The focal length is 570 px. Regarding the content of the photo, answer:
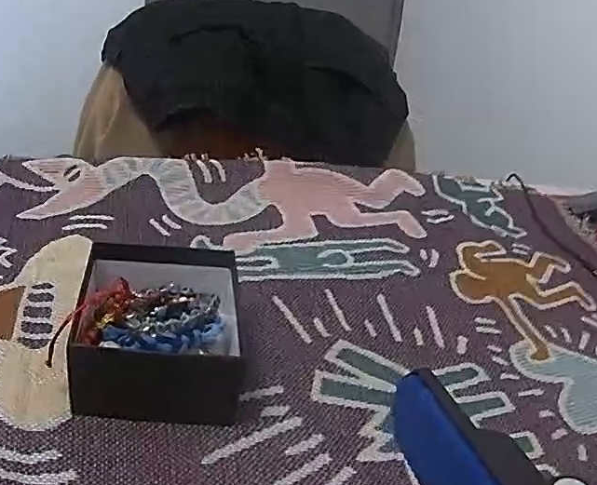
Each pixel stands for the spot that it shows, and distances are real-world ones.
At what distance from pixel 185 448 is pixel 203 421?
0.02 m

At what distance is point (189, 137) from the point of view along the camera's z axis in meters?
0.77

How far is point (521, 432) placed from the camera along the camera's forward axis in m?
0.39

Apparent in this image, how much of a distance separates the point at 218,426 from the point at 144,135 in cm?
49.6

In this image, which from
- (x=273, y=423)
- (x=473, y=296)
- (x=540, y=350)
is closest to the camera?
(x=273, y=423)

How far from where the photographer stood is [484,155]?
1552 mm

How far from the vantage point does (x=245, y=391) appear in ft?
1.25

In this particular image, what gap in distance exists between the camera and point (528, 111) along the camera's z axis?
1.36 m

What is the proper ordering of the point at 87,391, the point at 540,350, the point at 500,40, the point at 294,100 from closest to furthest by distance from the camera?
the point at 87,391 → the point at 540,350 → the point at 294,100 → the point at 500,40

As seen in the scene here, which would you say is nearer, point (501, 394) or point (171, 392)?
point (171, 392)

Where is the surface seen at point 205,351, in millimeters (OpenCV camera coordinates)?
(-59, 71, 364)

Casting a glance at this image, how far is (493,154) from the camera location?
151.5 centimetres

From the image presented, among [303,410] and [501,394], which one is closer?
[303,410]

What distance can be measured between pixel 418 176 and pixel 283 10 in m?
0.37

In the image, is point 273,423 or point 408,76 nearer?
point 273,423

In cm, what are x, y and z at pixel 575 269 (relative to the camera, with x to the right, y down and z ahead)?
(33.0, 3.5, 62.0)

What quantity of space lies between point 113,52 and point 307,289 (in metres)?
0.48

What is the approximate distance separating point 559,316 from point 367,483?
12.04 inches

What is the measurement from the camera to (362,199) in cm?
66.5

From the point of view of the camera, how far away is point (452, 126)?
1.69 meters

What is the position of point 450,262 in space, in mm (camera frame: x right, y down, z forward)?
(160, 21, 584)

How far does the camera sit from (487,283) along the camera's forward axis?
22.08 inches

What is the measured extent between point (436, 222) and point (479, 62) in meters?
1.08
